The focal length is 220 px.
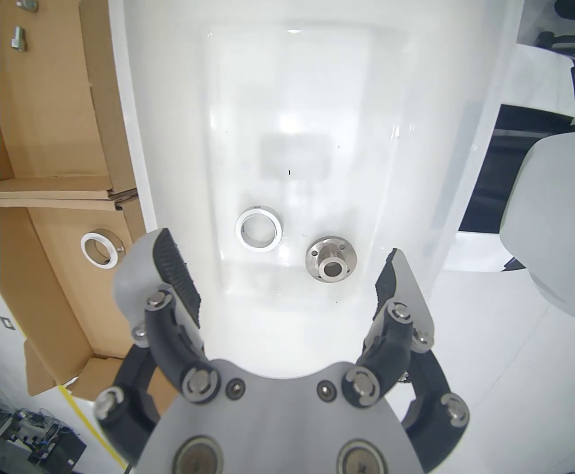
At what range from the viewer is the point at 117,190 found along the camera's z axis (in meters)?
0.165

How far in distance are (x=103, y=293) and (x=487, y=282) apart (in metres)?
1.485

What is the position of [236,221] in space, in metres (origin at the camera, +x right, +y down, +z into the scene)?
(-0.045, -0.019, 0.224)

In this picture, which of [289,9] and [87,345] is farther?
[87,345]

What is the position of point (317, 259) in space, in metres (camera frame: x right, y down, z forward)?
(0.041, 0.021, 0.233)

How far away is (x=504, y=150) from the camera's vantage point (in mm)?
481

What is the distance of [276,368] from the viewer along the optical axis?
1.089 ft

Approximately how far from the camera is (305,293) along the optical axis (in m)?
0.269

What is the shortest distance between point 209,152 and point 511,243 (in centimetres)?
36.9

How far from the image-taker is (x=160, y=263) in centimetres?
9.2

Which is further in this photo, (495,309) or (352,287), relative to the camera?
(495,309)

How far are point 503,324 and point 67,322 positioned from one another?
1.845m

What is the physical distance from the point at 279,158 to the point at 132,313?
17.5 centimetres

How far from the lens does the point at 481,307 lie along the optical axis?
1.081 m

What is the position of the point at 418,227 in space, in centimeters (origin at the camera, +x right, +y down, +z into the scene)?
(14.4, -1.3, 22.0)

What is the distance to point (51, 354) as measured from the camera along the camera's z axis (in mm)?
299

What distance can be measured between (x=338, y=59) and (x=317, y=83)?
0.080 feet

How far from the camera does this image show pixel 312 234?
0.776 ft

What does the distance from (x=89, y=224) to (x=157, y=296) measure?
258 mm

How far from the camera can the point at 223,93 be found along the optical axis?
0.186 metres

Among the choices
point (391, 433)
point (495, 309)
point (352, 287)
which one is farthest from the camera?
point (495, 309)

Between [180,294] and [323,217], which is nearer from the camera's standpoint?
[180,294]

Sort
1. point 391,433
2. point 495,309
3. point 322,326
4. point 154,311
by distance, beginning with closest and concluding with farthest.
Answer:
point 391,433, point 154,311, point 322,326, point 495,309
